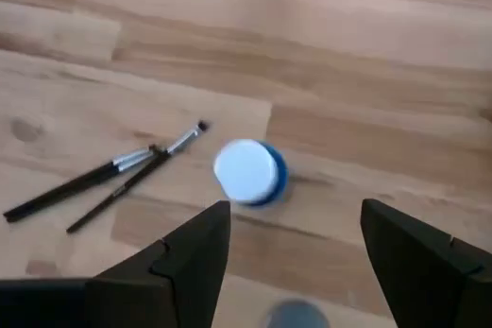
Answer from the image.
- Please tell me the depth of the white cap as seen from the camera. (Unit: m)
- 0.132 m.
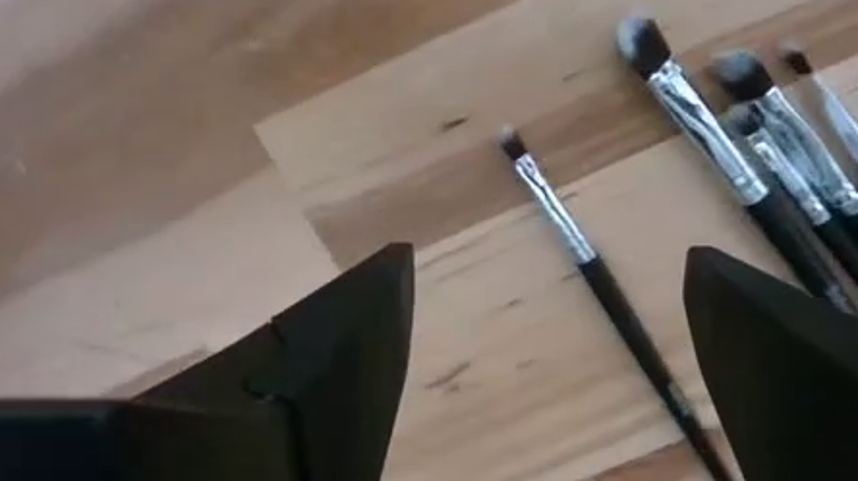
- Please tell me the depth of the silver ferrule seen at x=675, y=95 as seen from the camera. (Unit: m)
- 0.144 m.
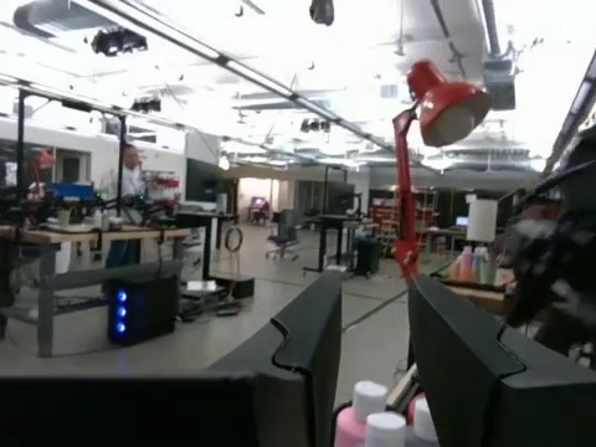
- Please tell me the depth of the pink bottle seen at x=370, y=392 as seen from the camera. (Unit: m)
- 0.323 m.
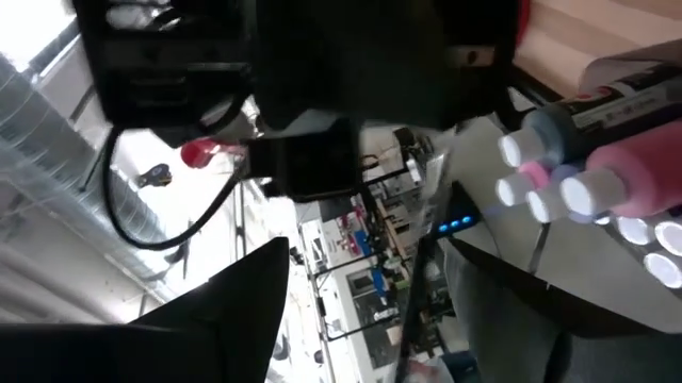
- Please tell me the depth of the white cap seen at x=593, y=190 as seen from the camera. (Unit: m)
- 0.209 m.
